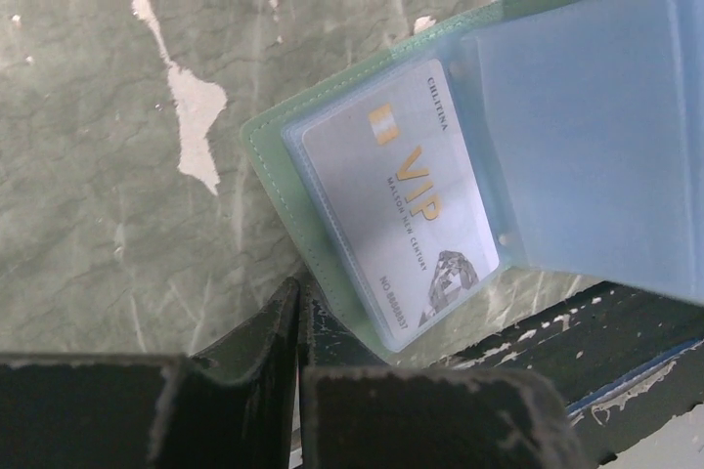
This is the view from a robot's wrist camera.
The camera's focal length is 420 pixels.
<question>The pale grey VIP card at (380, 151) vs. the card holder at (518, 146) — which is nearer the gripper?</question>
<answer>the pale grey VIP card</answer>
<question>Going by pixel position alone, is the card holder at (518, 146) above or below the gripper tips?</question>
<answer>above</answer>
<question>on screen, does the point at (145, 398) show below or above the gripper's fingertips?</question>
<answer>below</answer>
